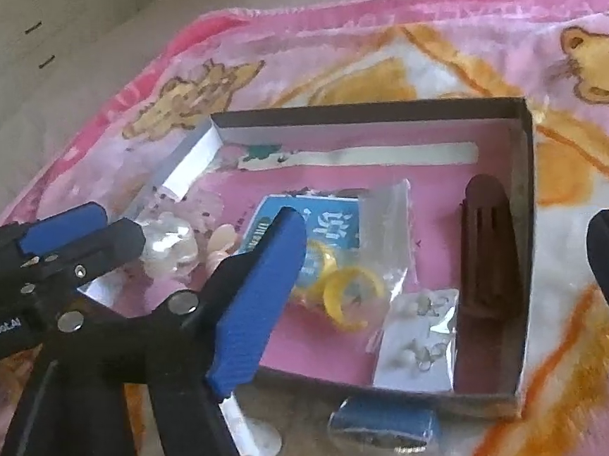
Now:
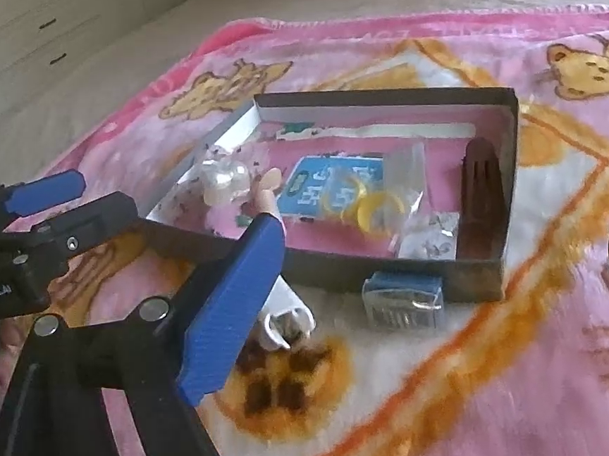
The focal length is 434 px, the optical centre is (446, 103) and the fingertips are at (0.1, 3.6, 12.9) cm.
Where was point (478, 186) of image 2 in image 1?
[483, 250]
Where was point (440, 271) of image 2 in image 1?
[431, 402]
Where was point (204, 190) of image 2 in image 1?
[143, 256]
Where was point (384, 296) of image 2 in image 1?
[357, 437]
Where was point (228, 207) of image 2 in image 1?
[171, 278]
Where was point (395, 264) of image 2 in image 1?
[369, 393]
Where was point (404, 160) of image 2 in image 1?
[386, 205]
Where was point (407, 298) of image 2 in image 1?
[387, 441]
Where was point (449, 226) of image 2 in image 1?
[444, 314]
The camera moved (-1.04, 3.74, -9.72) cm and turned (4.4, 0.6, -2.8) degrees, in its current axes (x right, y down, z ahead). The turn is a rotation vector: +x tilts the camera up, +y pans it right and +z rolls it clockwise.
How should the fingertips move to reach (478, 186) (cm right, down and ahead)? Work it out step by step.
Same point in image 1: (483, 250)
Lens distortion: small
With the camera's turn undone = (483, 250) rotated by (-4.4, -0.6, 2.8) degrees = (471, 290)
Disparity in y = 290 − 186 = 104 px
Pixels from centre = 290 − 103 = 187 px
Depth = (focal length × move down − pixels from centre × move ahead) ÷ disparity = (434 × 3.74 − 187 × (-9.72)) ÷ 104 = (1623.16 − (-1817.64)) ÷ 104 = 3440.8 ÷ 104 = 33.1 cm
Right of the camera ≈ 2.4 cm
Down from the camera ≈ 6.5 cm
From the fingertips = (right, down, depth) − fingertips = (2.4, 6.5, 33.1) − (0.1, 3.6, 12.9) = (2.3, 2.9, 20.2) cm
Would the fingertips close on that exact spot? no
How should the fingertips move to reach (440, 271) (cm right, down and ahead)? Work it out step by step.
Same point in image 1: (431, 402)
Lens distortion: too large to triangulate
Estimated depth ≈ 23.4 cm
Right of the camera ≈ -0.3 cm
Down from the camera ≈ 9.6 cm
From the fingertips = (right, down, depth) − fingertips = (-0.3, 9.6, 23.4) − (0.1, 3.6, 12.9) = (-0.4, 6.0, 10.5) cm
Would the fingertips close on that exact spot? no
